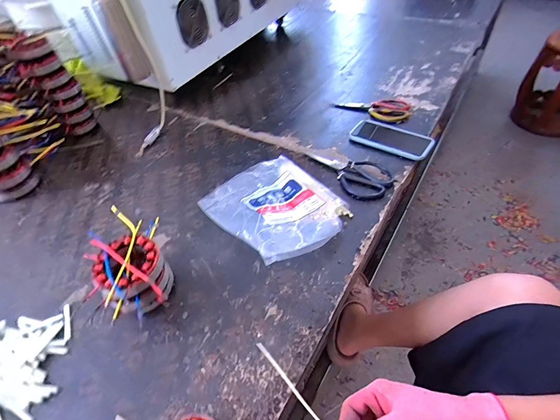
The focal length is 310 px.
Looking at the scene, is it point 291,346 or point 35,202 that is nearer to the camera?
point 291,346

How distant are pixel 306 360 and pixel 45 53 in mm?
826

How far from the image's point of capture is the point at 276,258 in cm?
44.3

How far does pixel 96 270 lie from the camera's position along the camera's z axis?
414 mm

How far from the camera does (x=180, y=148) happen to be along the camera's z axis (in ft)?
2.441

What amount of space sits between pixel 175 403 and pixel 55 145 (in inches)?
26.14

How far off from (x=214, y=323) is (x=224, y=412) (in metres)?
0.113

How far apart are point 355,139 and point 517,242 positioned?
83.1 centimetres

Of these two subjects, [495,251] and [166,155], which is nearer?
[166,155]

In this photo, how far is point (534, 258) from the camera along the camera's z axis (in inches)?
42.04

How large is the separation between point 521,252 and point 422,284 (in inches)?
15.09

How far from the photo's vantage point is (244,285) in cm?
48.0

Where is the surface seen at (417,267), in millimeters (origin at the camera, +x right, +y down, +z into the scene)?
(477, 200, 1079)

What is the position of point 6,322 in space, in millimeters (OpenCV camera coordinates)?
(-406, 166, 464)

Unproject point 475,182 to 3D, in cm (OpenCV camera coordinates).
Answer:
(79.6, -11.2, 127.2)

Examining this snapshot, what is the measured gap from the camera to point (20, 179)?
0.651 metres

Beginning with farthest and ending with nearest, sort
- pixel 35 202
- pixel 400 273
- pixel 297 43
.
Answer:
1. pixel 297 43
2. pixel 400 273
3. pixel 35 202

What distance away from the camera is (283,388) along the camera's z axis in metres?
0.380

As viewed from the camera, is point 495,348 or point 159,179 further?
point 159,179

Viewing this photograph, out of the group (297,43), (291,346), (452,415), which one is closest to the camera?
(452,415)

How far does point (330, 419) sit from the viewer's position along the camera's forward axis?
0.832 metres

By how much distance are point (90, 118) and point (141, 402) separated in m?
0.711

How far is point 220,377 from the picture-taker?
15.60 inches
